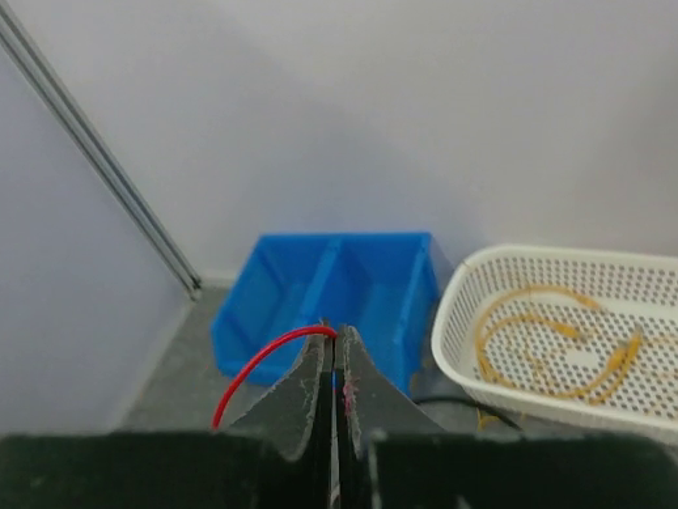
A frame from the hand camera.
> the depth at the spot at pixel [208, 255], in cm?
Around 101.9 cm
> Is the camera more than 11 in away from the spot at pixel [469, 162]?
Yep
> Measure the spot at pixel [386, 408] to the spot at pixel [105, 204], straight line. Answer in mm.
Around 920 mm
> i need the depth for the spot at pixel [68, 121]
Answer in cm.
Around 81.4 cm
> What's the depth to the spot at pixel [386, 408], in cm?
Around 8.6 cm
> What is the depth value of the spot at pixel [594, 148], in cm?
Around 59.6 cm
